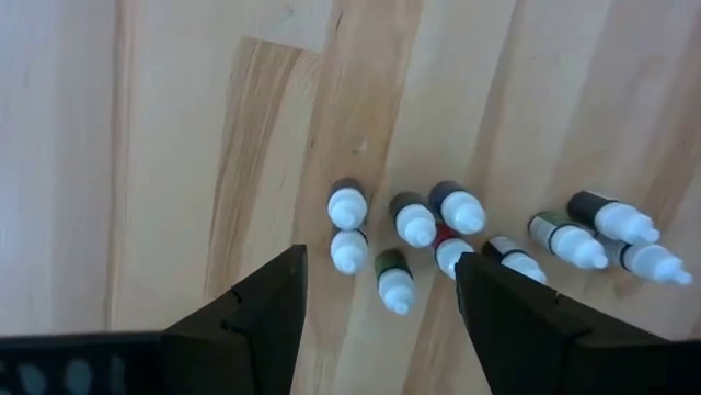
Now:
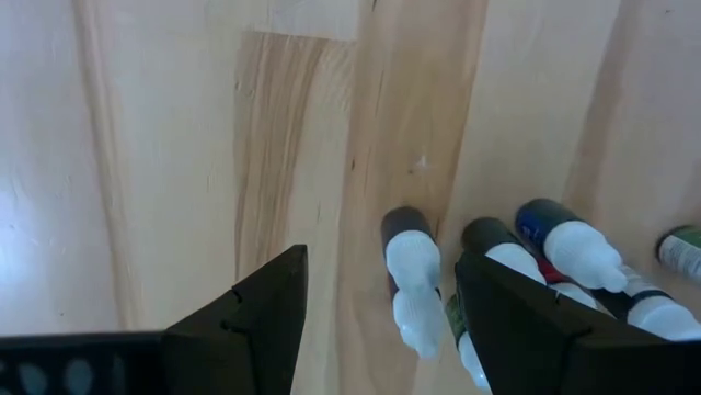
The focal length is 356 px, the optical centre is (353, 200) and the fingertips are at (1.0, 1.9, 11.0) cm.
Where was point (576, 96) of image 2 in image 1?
[473, 110]
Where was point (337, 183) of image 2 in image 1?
[300, 156]
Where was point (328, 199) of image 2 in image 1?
[291, 167]
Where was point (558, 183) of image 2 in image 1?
[460, 172]
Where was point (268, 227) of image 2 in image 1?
[243, 187]
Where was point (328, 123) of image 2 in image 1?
[296, 110]
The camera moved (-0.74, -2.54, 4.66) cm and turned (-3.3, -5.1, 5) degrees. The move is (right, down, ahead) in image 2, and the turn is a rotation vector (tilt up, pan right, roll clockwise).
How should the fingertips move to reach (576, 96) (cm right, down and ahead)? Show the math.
Same point in image 1: (473, 110)
Lens distortion: small
With the camera's turn undone = (473, 110) rotated by (3.3, 5.1, -5) degrees = (502, 72)
Parallax in x = 502 - 576 = -74 px
Pixels from centre = 502 - 353 = 149 px
Depth = (focal length * move right - pixels from centre * move ahead) / parallax = (356 * (-0.74) - 149 * 4.66) / (-74) = (-263.44 - 694.34) / (-74) = -957.78 / (-74) = 12.9 cm
Right of the camera = (x - centre x) * depth / focal length = (576 - 353) * 12.9 / 356 = 8.1 cm
Down from the camera = (y - centre y) * depth / focal length = (96 - 200) * 12.9 / 356 = -3.8 cm
Offset = (right, down, depth) - fingertips = (8.1, -3.8, 12.9) - (1.0, 1.9, 11.0) = (7.1, -5.7, 1.9) cm
Between the fingers? no
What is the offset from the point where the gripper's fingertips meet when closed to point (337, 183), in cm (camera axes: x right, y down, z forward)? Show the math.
Same point in image 1: (300, 156)
Lens distortion: small
With the camera's turn undone = (300, 156) rotated by (3.3, 5.1, -5) degrees = (327, 139)
Parallax in y = 139 - 183 = -44 px
Pixels from centre = 139 - 200 = -61 px
Depth = (focal length * move down - pixels from centre * move ahead) / parallax = (356 * (-2.54) - (-61) * 4.66) / (-44) = (-904.24 - (-284.26)) / (-44) = -619.98 / (-44) = 14.1 cm
Right of the camera = (x - centre x) * depth / focal length = (337 - 353) * 14.1 / 356 = -0.6 cm
Down from the camera = (y - centre y) * depth / focal length = (183 - 200) * 14.1 / 356 = -0.7 cm
Offset = (right, down, depth) - fingertips = (-0.6, -0.7, 14.1) - (1.0, 1.9, 11.0) = (-1.6, -2.6, 3.1) cm
Between the fingers? no
